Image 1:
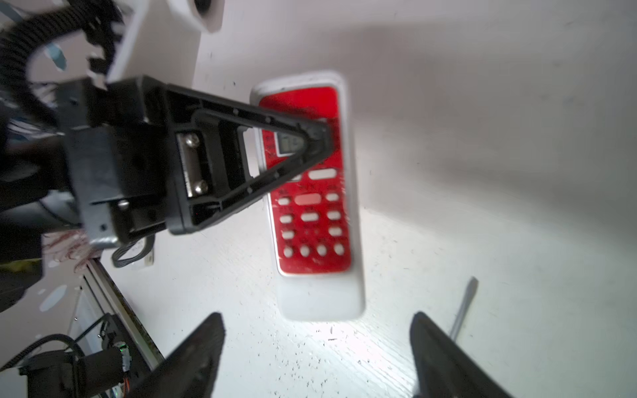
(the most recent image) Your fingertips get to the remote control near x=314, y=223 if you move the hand 0.1 centimeters left, 1.9 centimeters up and 4.1 centimeters forward.
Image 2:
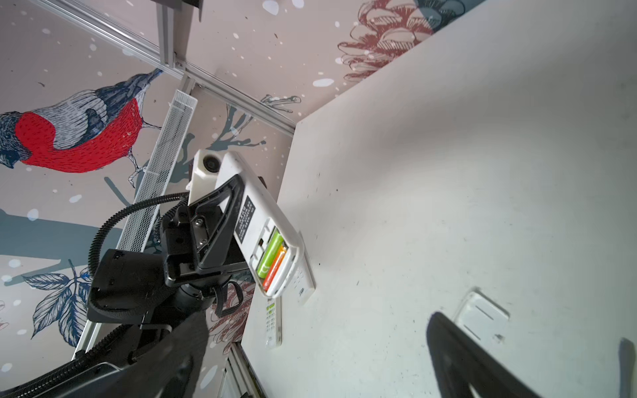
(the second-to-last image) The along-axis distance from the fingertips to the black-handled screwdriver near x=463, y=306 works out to 6.1 centimeters.
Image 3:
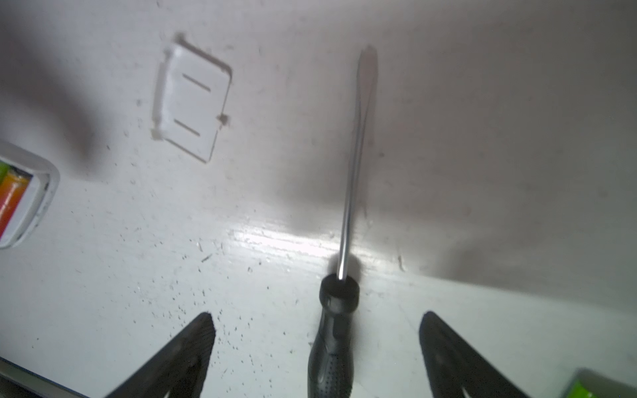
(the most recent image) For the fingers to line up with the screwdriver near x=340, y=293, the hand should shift 1.2 centimeters right.
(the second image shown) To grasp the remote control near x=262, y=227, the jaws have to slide left.
